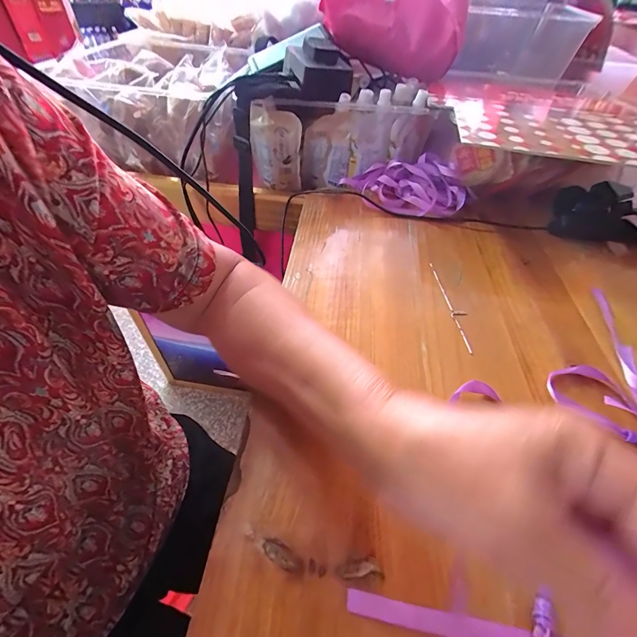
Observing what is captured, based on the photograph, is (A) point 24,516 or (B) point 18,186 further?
(A) point 24,516

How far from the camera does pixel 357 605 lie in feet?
0.586

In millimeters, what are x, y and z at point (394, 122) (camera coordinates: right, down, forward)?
(111, -285, 483)

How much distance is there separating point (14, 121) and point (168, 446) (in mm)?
329

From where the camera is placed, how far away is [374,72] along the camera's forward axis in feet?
1.776

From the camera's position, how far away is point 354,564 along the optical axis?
0.625 ft

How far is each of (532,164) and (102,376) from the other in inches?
22.08

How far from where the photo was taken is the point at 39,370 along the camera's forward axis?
18.8 cm

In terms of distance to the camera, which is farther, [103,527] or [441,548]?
[103,527]

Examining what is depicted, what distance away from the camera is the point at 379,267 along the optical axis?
0.369m

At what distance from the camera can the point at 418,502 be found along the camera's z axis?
0.419ft

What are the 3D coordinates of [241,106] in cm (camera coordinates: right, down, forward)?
(-10.4, -28.8, 45.1)

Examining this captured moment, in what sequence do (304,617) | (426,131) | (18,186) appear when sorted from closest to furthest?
1. (18,186)
2. (304,617)
3. (426,131)

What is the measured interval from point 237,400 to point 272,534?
89.3 cm

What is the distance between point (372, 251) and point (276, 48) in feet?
2.235

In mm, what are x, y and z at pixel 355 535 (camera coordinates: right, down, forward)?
(22, 131, 199)

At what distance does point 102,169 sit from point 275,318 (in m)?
0.132

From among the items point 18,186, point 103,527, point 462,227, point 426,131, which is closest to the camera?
point 18,186

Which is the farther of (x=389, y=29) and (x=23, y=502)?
(x=389, y=29)

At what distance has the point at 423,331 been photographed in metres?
0.311

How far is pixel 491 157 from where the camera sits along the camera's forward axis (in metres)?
0.484

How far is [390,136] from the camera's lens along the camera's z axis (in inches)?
19.37

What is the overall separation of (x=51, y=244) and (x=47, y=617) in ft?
0.854
